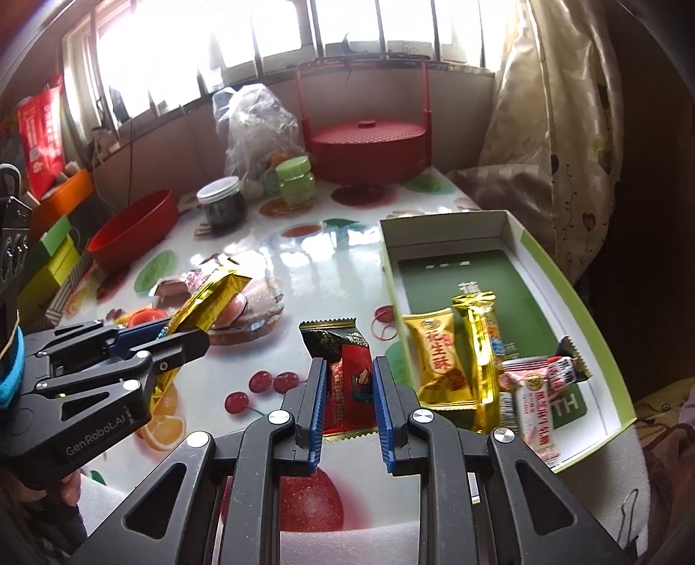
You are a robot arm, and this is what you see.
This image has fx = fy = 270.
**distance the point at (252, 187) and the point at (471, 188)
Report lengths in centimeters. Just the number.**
47.6

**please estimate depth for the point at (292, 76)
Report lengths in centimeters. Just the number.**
42.5

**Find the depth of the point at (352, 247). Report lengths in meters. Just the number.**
0.285

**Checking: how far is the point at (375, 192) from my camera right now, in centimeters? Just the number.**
37.6

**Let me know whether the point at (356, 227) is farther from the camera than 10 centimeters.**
yep

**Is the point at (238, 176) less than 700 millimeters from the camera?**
yep

